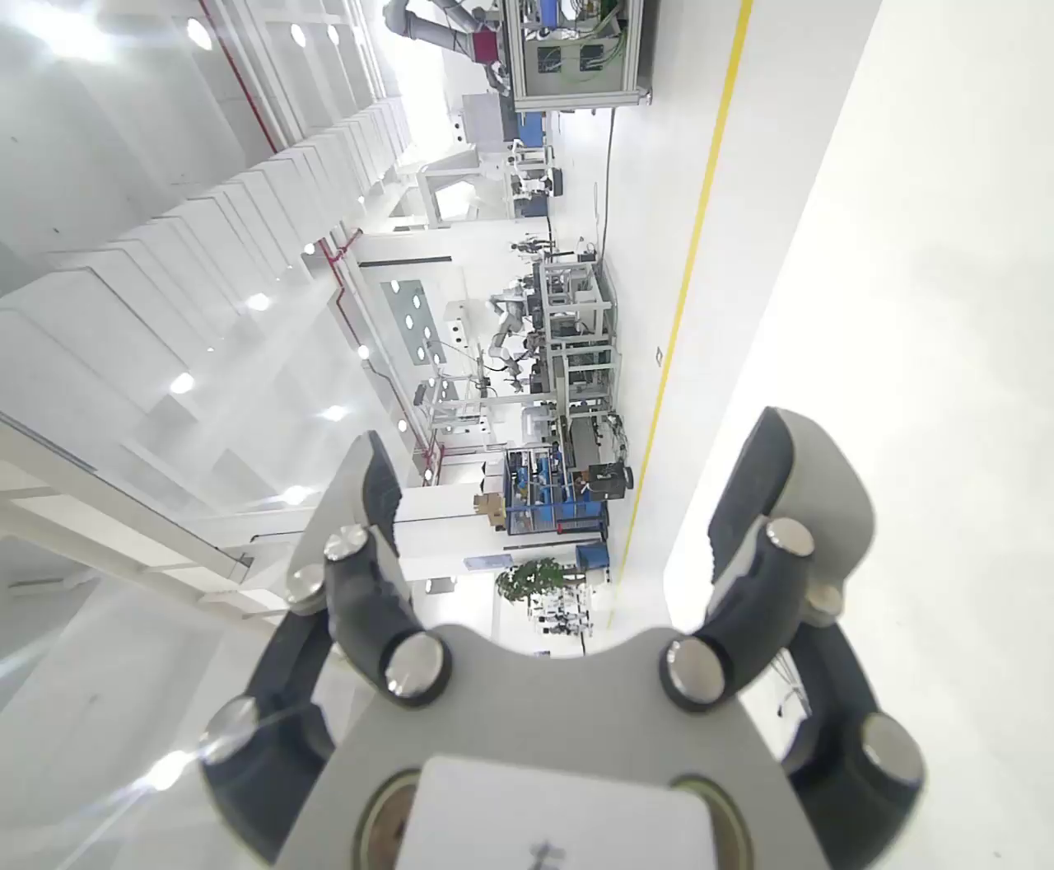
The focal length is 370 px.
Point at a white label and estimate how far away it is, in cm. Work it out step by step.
Location: (478, 814)
Edges: (412, 813), (708, 813)
Size in pixels = 708 - 412 = 296 px
Actual size ≈ 3.5 cm
Distance from the camera = focal length * actual size / size in pixels = 370 * 3.5 / 296 = 4.4 cm
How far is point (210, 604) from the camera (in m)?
4.030
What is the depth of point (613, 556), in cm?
530.0
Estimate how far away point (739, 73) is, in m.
1.567
